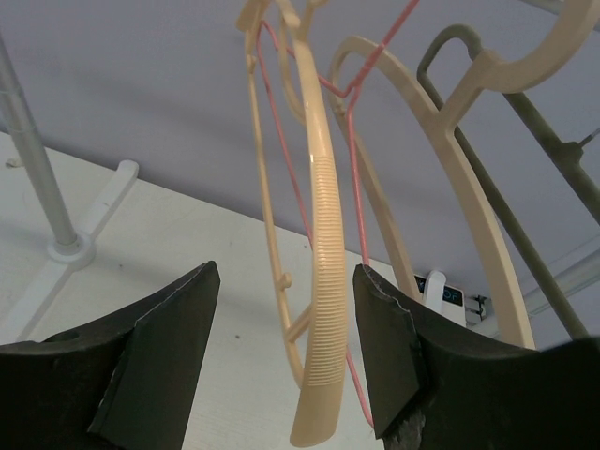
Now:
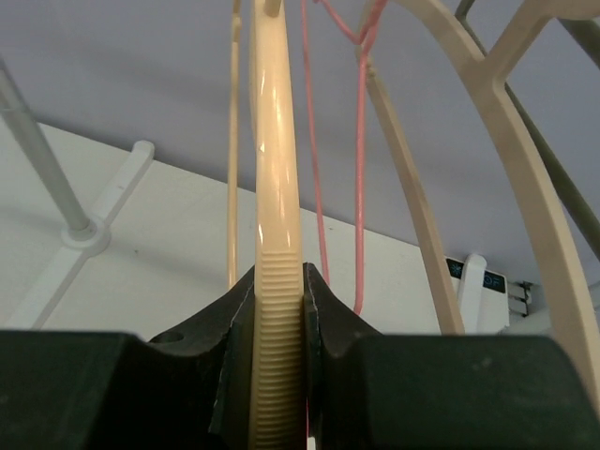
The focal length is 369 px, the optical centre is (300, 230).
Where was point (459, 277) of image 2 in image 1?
[422, 291]
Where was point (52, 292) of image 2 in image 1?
[38, 305]
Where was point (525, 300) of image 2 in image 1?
[480, 312]
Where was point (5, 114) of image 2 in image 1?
[15, 136]
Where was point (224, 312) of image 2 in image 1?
on the gripper
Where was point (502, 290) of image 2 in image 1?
[460, 303]
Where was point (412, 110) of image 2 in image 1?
[381, 141]
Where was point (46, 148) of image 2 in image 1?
[48, 167]
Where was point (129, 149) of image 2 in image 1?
[114, 168]
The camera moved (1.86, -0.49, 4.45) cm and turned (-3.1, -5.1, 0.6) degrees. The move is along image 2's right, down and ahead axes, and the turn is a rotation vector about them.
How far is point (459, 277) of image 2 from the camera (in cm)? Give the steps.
Match in image 1: (422, 291)
Lens distortion: small
Without the rotation = (422, 291) rotated by (3.1, 5.1, -0.6) degrees = (459, 271)
Parallax in y = 271 - 277 = -6 px, too small to triangulate
Depth ≈ 62.2 cm
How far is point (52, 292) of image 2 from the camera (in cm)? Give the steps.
Match in image 1: (38, 305)
Lens distortion: small
Without the rotation = (38, 305) rotated by (3.1, 5.1, -0.6) degrees = (87, 283)
Parallax in x = 87 - 52 = 35 px
Pixels from centre = 87 - 300 = -213 px
Depth = (focal length * move right - pixels from centre * move ahead) / parallax = (369 * 1.86 - (-213) * 4.45) / 35 = (686.34 - (-947.85)) / 35 = 1634.19 / 35 = 46.7 cm
